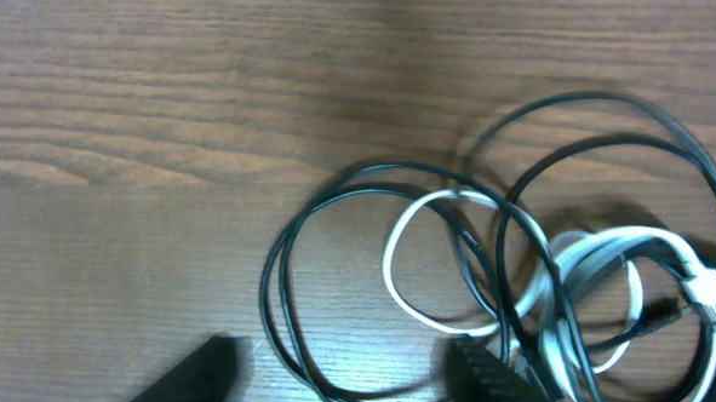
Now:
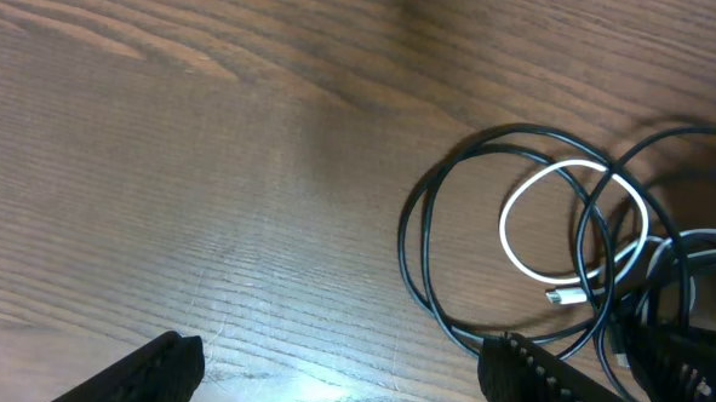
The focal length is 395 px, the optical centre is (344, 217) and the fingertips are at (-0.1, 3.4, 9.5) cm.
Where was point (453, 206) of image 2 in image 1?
[323, 261]
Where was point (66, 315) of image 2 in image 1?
out of view
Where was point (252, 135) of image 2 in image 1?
[113, 235]
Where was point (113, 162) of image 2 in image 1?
out of view
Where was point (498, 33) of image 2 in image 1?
[344, 69]
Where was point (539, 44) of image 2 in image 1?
[392, 69]
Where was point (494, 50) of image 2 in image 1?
[344, 87]
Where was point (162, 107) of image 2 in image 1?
[19, 228]
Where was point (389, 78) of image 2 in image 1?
[239, 143]
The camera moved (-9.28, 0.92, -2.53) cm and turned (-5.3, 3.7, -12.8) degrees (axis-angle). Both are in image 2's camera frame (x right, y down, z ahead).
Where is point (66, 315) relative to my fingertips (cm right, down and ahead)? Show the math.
Same point in image 1: out of view, so can't triangulate
Depth ≈ 25.1 cm
Right of the camera ≈ -17.9 cm
Down from the camera ≈ 6.3 cm
From the fingertips = (right, down, depth) − fingertips = (-17.9, 6.3, 25.1) − (-0.1, 3.4, 9.5) = (-17.8, 2.9, 15.6) cm
Between the fingers? no
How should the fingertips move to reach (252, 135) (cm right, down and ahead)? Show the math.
Same point in image 1: (113, 235)
Lens distortion: small
Corrected for the turn = (113, 235) rotated by (5.3, -3.7, 12.8) degrees = (82, 142)
Disparity in x = 82 − 252 = -170 px
Pixels from centre = 82 − 344 = -262 px
Depth = (focal length × move right − pixels from centre × move ahead) / disparity = (395 × (-9.28) − (-262) × (-2.53)) / (-170) = (-3665.6 − 662.86) / (-170) = -4328.46 / (-170) = 25.5 cm
Right of the camera = (x − centre x) × depth / focal length = (252 − 344) × 25.5 / 395 = -5.9 cm
Down from the camera = (y − centre y) × depth / focal length = (135 − 217) × 25.5 / 395 = -5.3 cm
From the fingertips = (right, down, depth) − fingertips = (-5.9, -5.3, 25.5) − (-0.1, 3.4, 9.5) = (-5.8, -8.7, 16.0) cm
Between the fingers? no
